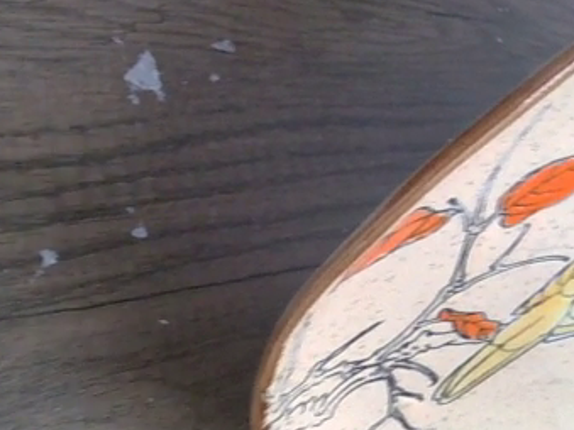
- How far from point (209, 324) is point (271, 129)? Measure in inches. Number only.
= 3.4
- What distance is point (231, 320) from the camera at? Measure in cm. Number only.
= 23.1
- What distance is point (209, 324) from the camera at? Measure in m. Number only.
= 0.224
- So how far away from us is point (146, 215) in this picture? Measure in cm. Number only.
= 22.0
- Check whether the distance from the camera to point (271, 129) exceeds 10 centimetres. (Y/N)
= Y
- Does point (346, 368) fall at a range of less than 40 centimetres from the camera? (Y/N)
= Y
